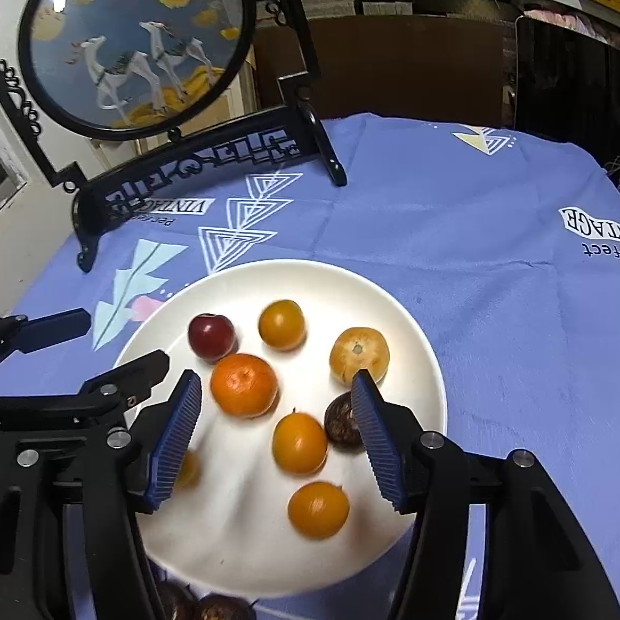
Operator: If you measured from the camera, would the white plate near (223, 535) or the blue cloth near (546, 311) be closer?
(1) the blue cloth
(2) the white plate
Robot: 2
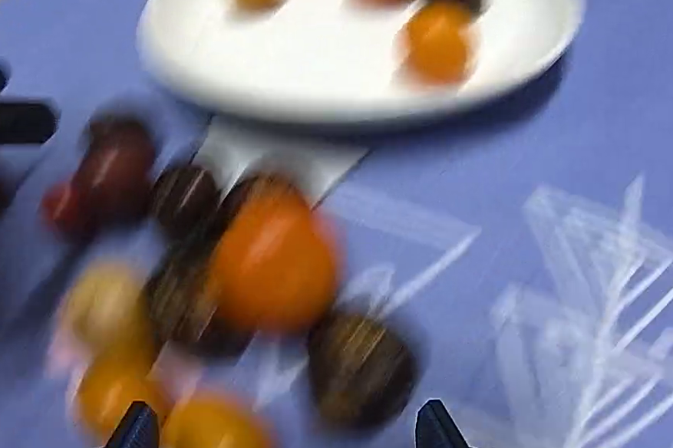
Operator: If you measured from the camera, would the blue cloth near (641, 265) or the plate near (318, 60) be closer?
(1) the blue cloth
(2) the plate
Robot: 1
